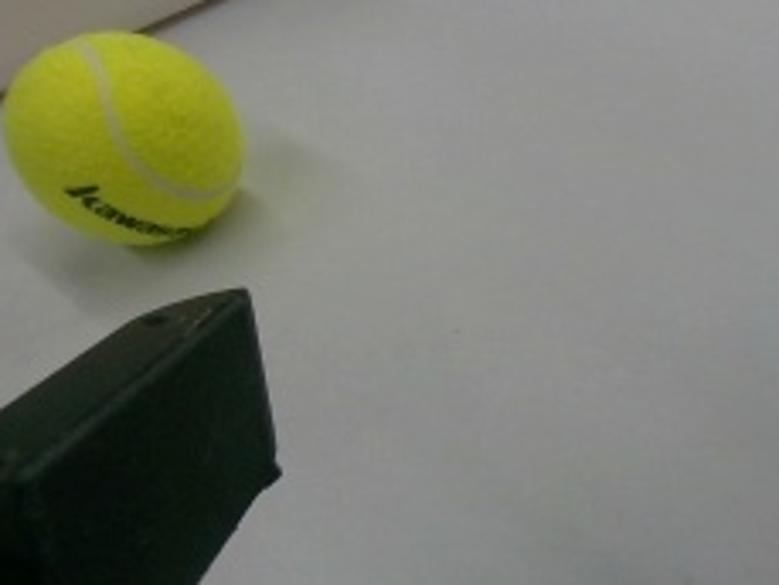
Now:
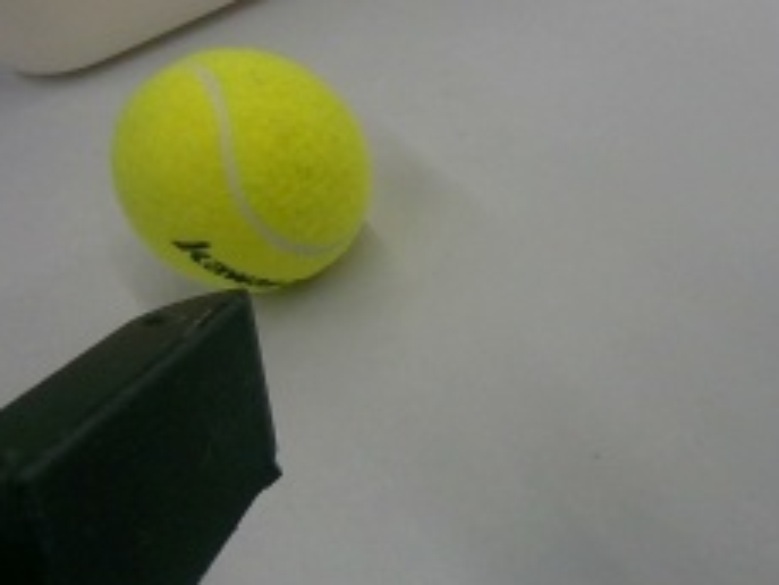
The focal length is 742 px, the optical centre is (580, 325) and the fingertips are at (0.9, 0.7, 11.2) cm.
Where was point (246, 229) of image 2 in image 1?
[130, 171]
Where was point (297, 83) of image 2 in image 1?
[168, 53]
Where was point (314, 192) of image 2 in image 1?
[190, 137]
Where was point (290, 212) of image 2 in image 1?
[169, 154]
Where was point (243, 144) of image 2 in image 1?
[121, 96]
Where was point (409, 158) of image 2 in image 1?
[284, 141]
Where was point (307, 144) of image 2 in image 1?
[180, 97]
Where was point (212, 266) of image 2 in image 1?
[103, 211]
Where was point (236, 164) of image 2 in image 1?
[116, 113]
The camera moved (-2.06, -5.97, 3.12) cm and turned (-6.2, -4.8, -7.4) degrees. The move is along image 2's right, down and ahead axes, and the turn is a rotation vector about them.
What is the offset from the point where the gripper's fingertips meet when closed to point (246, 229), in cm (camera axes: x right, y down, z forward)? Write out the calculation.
In image 1: (130, 171)
Lens distortion: small
With the camera's turn undone = (130, 171) rotated by (6.2, 4.8, 7.4) degrees = (226, 41)
Disparity in y = 41 - 229 = -188 px
Pixels from centre = 41 - 325 = -284 px
Depth = (focal length * move down - pixels from centre * move ahead) / disparity = (742 * (-5.97) - (-284) * 3.12) / (-188) = (-4429.74 - (-886.08)) / (-188) = -3543.66 / (-188) = 18.8 cm
Right of the camera = (x - centre x) * depth / focal length = (246 - 580) * 18.8 / 742 = -8.5 cm
Down from the camera = (y - centre y) * depth / focal length = (229 - 325) * 18.8 / 742 = -2.4 cm
Offset = (right, down, depth) - fingertips = (-8.5, -2.4, 18.8) - (0.9, 0.7, 11.2) = (-9.4, -3.1, 7.6) cm
Between the fingers? no
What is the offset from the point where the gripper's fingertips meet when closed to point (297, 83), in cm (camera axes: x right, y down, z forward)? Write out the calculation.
In image 1: (168, 53)
Lens distortion: small
With the camera's turn undone = (168, 53) rotated by (6.2, 4.8, 7.4) degrees = (271, -77)
Disparity in y = -77 - 83 = -160 px
Pixels from centre = -77 - 325 = -402 px
Depth = (focal length * move down - pixels from centre * move ahead) / disparity = (742 * (-5.97) - (-402) * 3.12) / (-160) = (-4429.74 - (-1254.24)) / (-160) = -3175.5 / (-160) = 19.8 cm
Right of the camera = (x - centre x) * depth / focal length = (297 - 580) * 19.8 / 742 = -7.6 cm
Down from the camera = (y - centre y) * depth / focal length = (83 - 325) * 19.8 / 742 = -6.5 cm
Offset = (right, down, depth) - fingertips = (-7.6, -6.5, 19.8) - (0.9, 0.7, 11.2) = (-8.5, -7.2, 8.6) cm
Between the fingers? no
